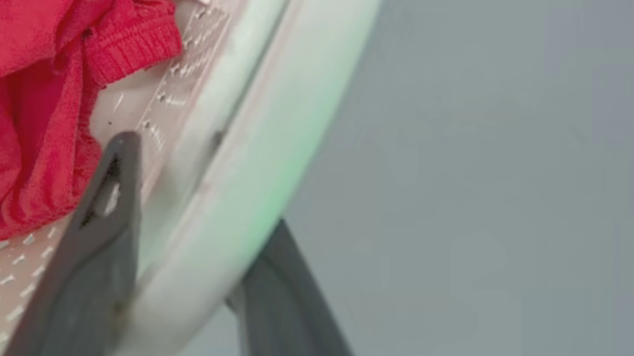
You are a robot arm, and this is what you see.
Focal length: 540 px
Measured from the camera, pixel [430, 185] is 28.7 cm away.
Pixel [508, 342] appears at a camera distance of 30.1 cm.
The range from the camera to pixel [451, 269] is 29.2 cm.
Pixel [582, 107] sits 29.9 cm from the camera.
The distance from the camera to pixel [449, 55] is 28.3 cm.
